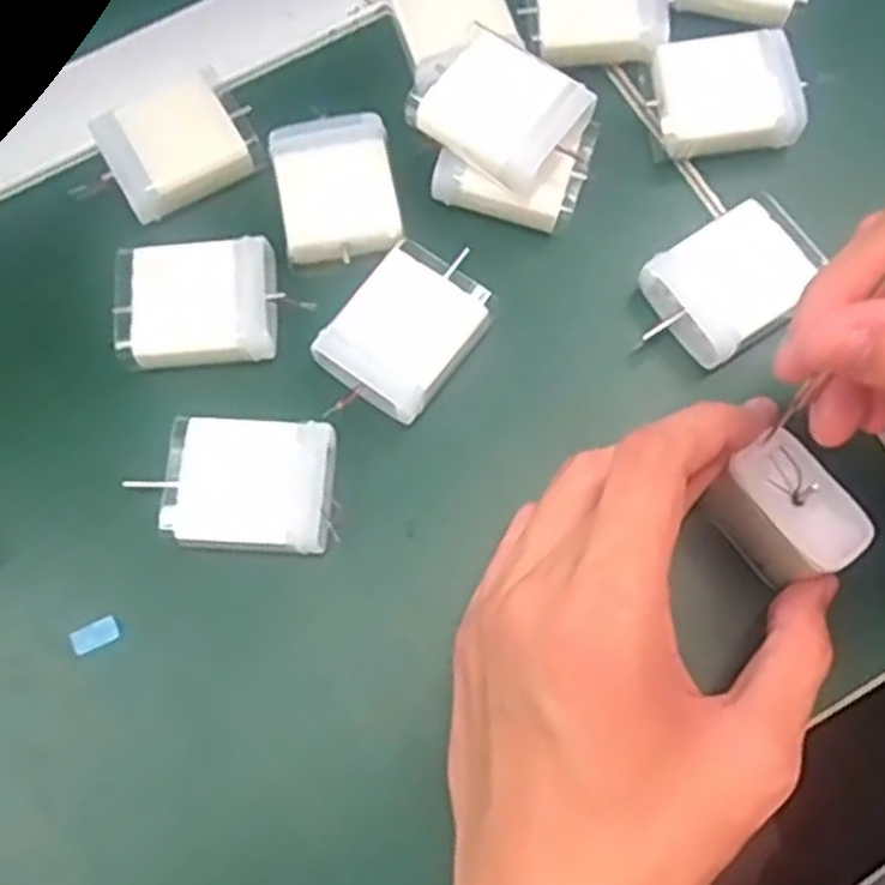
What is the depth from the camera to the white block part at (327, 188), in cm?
33.3
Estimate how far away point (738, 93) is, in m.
0.331
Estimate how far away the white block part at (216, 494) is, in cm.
30.3
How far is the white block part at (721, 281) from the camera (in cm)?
32.2
